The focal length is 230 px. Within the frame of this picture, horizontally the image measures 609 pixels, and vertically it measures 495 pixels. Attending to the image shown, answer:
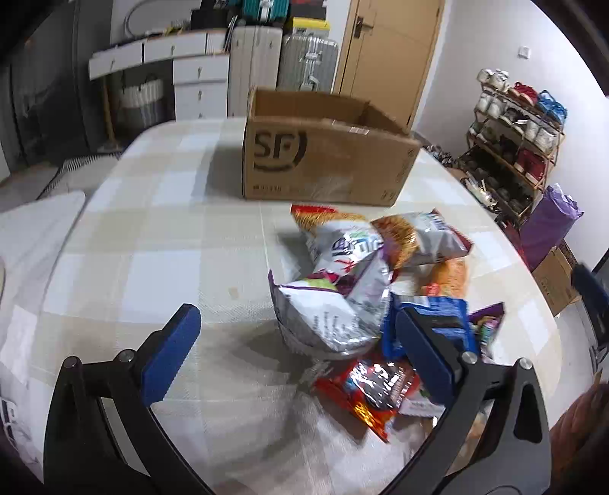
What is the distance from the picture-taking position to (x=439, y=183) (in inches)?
19.09

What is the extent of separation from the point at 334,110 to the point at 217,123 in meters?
0.32

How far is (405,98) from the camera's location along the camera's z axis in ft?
7.72

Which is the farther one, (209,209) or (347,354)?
(209,209)

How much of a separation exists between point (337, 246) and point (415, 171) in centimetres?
41.2

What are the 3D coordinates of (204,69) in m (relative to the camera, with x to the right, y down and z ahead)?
(-0.637, -1.162, 1.207)

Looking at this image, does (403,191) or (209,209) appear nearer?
(209,209)

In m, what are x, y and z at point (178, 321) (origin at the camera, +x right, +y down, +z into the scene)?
(-0.051, 0.035, 0.087)

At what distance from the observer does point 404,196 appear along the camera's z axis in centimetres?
40.4

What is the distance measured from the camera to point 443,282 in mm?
216

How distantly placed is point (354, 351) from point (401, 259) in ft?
0.41

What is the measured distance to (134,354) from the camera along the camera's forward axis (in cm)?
6.1

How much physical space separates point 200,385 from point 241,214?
21.2 centimetres

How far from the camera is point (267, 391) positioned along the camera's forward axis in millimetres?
160

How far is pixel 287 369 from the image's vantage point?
17.5cm

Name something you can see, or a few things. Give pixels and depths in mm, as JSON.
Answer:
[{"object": "table", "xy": [152, 244], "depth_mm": 254}]

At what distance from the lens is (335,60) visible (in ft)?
4.32

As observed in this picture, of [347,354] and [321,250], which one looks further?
[321,250]
